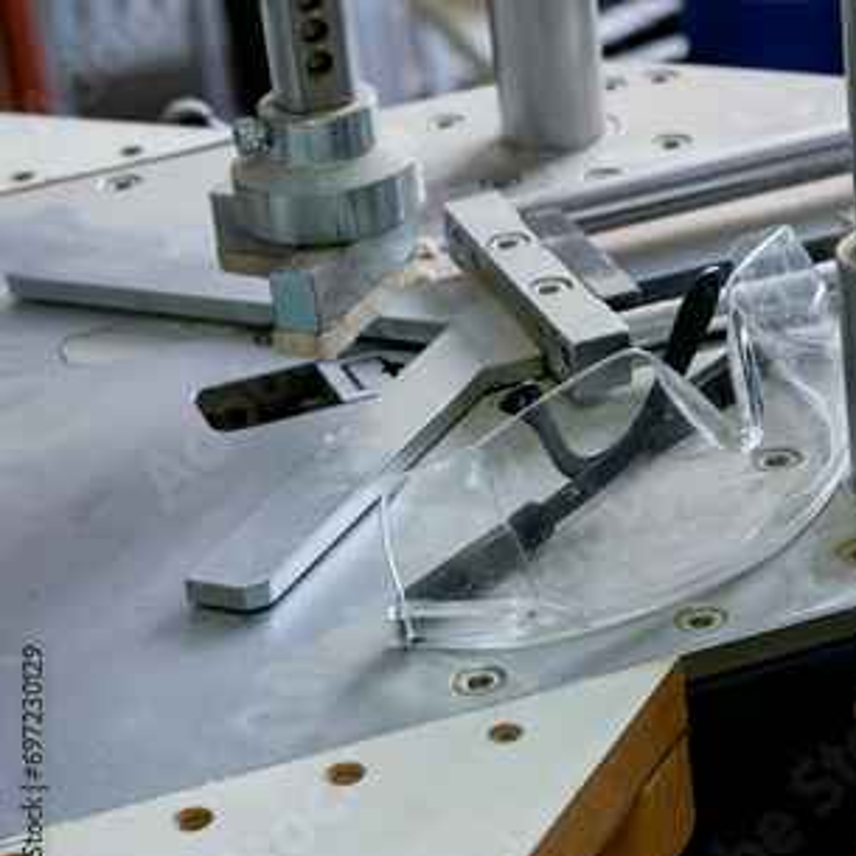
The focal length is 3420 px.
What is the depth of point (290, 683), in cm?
112.4
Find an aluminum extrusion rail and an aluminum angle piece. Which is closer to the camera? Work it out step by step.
Aluminum extrusion rail: pixel (826, 152), depth ≈ 140.0 cm
Aluminum angle piece: pixel (360, 464), depth ≈ 122.2 cm
Depths: 122.2 < 140.0
Answer: aluminum angle piece
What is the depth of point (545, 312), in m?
1.270
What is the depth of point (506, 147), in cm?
150.0
